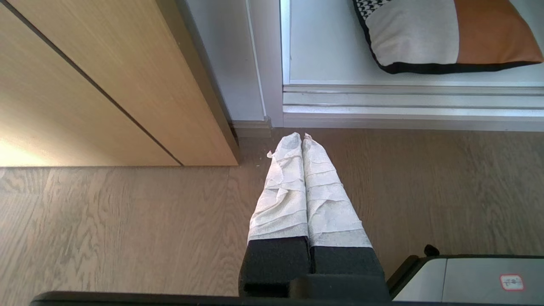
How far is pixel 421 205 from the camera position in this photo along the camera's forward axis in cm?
71.7

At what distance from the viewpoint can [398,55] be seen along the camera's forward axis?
66.1 cm

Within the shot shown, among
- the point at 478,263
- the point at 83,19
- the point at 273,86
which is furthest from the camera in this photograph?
the point at 273,86

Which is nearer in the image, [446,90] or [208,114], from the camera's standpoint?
[208,114]

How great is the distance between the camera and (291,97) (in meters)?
0.765

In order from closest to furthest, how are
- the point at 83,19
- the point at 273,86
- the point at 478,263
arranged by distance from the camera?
the point at 83,19
the point at 478,263
the point at 273,86

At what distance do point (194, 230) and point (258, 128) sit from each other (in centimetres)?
31.8

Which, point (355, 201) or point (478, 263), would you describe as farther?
point (355, 201)

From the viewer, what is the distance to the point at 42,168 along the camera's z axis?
785 millimetres

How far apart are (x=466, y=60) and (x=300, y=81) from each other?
416 mm

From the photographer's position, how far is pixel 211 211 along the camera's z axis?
28.62 inches

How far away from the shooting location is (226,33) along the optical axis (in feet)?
1.512

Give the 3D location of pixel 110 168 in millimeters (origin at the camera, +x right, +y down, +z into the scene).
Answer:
(-456, 31, 771)

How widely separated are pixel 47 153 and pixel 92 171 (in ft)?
0.385

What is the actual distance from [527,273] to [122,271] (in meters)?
0.823

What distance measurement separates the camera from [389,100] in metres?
0.750

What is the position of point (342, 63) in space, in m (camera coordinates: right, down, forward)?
(0.199, -0.269, 0.794)

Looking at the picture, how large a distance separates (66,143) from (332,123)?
662mm

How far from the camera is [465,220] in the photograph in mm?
699

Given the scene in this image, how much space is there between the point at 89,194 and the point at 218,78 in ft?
1.653

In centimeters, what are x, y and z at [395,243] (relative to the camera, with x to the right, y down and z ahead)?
(30.5, 21.5, 68.7)

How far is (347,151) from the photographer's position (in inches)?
30.58

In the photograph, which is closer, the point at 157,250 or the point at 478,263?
the point at 478,263
